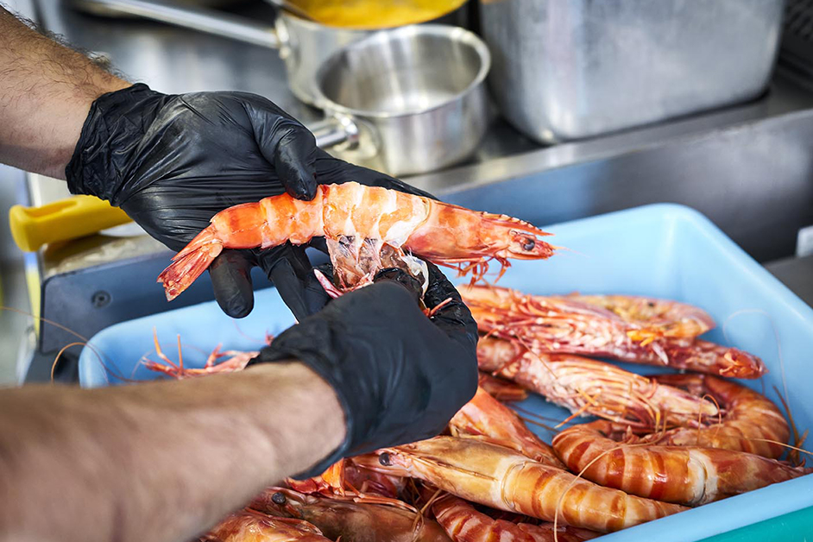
Give me the range from the camera to the black nitrile glove located at (x=207, y=175). [mm] No need to be exact.
I'd estimate 664 mm.
Give me the range from the camera to the stainless steel pot located at (x=405, y=98). [mm] No need to be exact.
I'd estimate 910 mm.
Give me the range from the camera to the yellow plastic handle located at (x=62, y=221). [mm] No need to be exact.
I'd estimate 737 mm.
Give me the range from the camera to the point at (x=584, y=412). [mm] No need to be exact.
I'd estimate 725 mm.
Give me the range from the camera to the large prawn held in hand located at (x=362, y=234). [mm] No need to be exact.
I'd estimate 675 mm.
Give me the range from the camera to the point at (x=167, y=337). [mm] No need to be exact.
I'd estimate 725 mm.
How far apart are the large prawn held in hand located at (x=362, y=234) and the black nitrile glove located at (x=207, y=175) in real space, point to point? [mm] No need to be exact.
I get 100 mm.
how about the point at (x=183, y=206), is it farther than 1000 mm from the camera
Write 1 for yes and 0 for no.
0
